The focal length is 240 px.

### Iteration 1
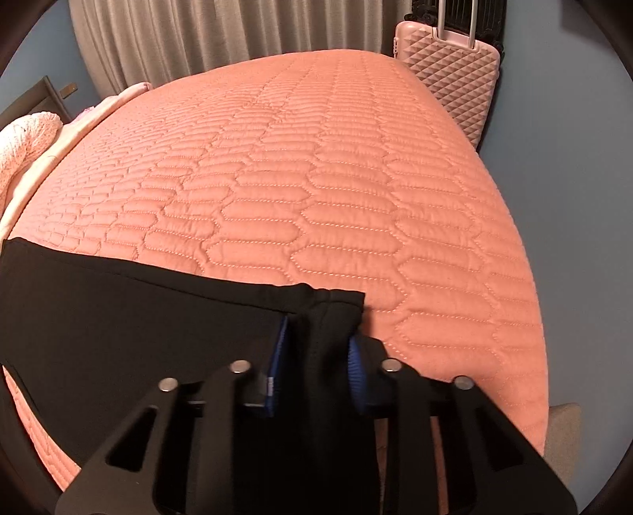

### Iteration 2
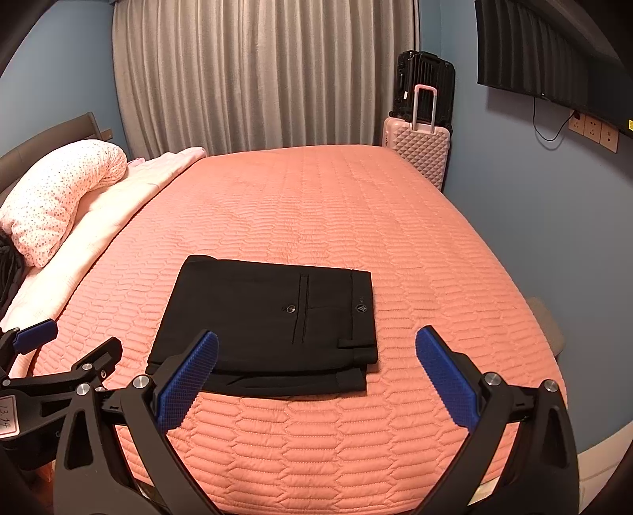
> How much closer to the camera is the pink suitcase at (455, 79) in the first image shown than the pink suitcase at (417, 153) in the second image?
26.8 in
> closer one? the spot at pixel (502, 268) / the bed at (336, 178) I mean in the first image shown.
the spot at pixel (502, 268)
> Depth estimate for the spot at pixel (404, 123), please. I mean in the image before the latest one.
8.3 in
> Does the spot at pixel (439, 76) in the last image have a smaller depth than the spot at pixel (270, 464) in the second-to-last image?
no
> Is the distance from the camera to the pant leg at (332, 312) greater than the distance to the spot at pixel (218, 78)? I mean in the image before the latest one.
no
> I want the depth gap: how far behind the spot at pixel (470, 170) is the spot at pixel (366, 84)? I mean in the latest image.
7.5 in
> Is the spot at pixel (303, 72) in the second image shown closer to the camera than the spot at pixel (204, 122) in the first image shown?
no
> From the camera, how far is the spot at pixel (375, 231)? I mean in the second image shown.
21.5 in
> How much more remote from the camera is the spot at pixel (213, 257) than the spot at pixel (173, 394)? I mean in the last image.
16.4 in
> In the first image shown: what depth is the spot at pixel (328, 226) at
5.3 in
